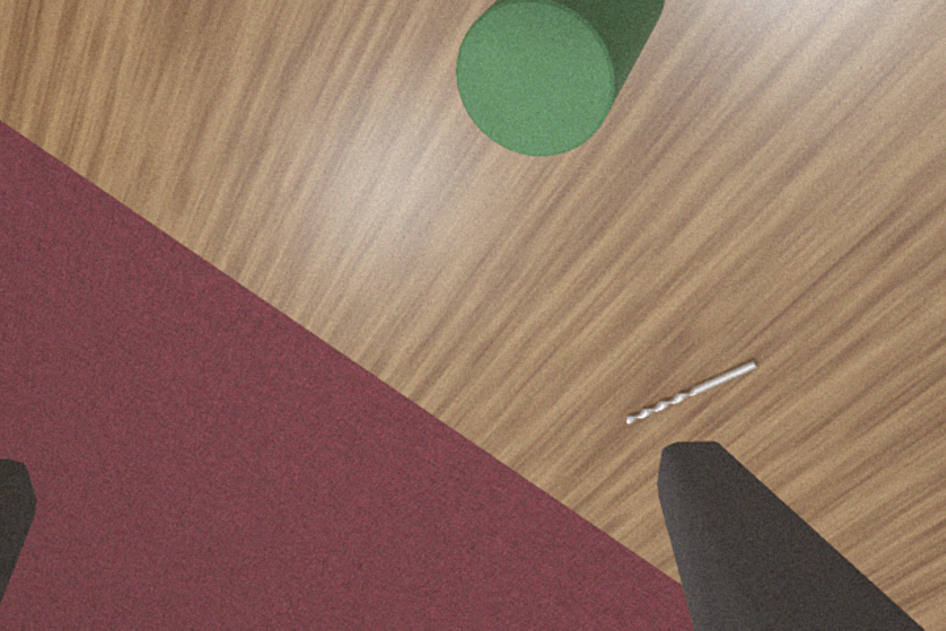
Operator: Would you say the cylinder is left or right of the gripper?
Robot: right
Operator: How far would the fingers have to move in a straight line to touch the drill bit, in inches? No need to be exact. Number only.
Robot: 9
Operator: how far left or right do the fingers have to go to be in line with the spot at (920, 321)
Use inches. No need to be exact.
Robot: right: 6
